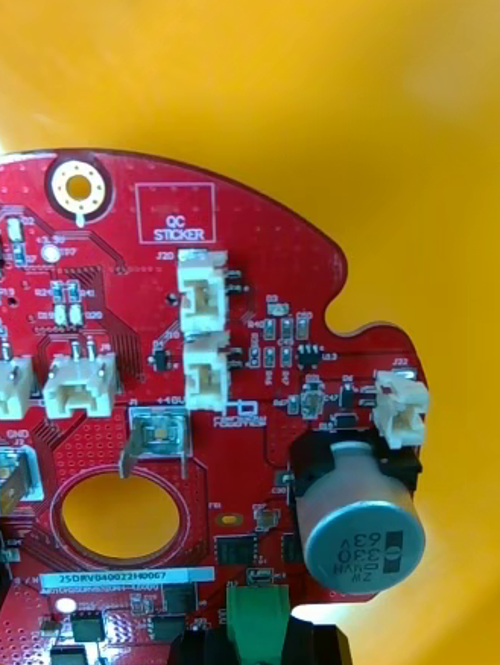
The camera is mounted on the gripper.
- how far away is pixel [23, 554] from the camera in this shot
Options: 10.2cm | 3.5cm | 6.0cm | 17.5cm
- 10.2cm
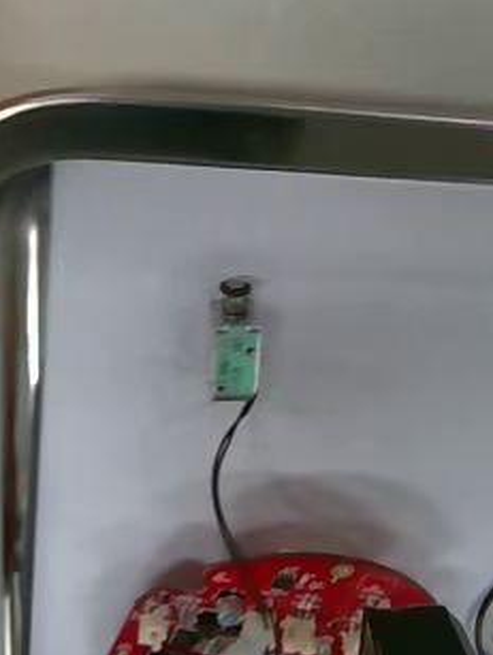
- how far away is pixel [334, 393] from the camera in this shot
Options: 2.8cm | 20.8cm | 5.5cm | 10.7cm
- 20.8cm
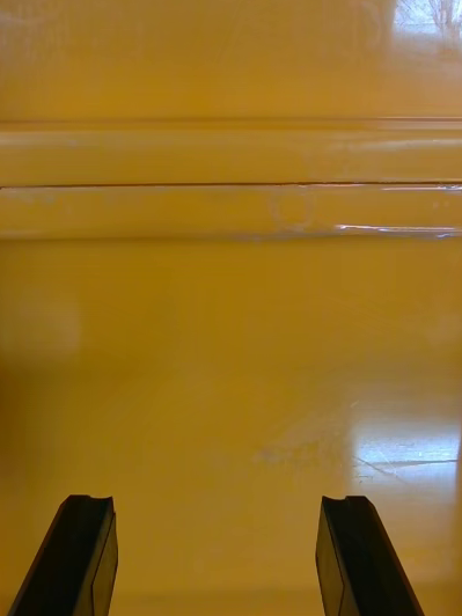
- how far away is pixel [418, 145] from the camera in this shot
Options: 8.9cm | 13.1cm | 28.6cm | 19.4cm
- 13.1cm
